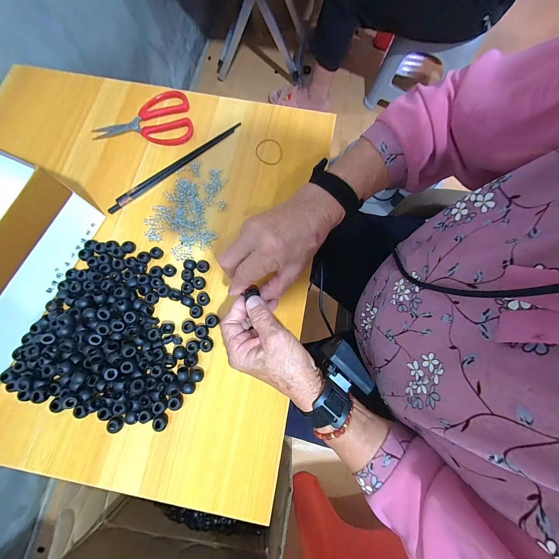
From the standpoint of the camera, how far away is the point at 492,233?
214 millimetres

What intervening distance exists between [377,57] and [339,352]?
1.596 m

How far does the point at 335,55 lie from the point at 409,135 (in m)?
1.409

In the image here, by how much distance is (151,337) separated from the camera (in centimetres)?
32.5

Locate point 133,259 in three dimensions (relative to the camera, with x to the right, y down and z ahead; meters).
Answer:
(-0.208, -0.029, 0.352)

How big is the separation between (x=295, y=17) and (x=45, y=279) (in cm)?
149.2

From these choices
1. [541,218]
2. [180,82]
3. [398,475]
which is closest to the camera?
[541,218]

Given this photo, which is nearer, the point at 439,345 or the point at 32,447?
the point at 439,345

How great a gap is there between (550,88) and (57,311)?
1.806ft

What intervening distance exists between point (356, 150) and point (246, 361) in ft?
0.866

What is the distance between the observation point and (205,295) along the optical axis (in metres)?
0.340

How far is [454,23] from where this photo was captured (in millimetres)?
733

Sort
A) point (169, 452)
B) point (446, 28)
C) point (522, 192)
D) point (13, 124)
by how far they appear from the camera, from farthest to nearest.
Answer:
point (446, 28) > point (13, 124) > point (169, 452) > point (522, 192)

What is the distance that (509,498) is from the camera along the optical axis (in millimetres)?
178

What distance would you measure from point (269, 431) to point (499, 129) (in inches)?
15.59

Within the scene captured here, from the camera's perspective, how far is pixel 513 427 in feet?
0.552

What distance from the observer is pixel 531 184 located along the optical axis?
0.201 m

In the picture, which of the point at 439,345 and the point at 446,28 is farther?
the point at 446,28

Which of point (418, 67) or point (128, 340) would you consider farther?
point (418, 67)

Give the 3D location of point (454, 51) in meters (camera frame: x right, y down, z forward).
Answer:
(0.575, -0.750, 0.812)

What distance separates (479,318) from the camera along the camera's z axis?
0.216 metres

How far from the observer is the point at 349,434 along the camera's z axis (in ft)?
0.814

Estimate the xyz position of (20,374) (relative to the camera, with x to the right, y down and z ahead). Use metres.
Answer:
(-0.326, 0.119, 0.310)
